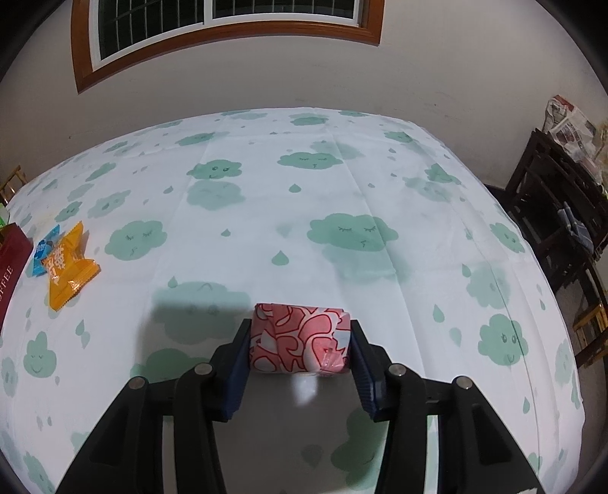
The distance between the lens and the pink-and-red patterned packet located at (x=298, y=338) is ten centimetres.
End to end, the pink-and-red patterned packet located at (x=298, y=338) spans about five centimetres.
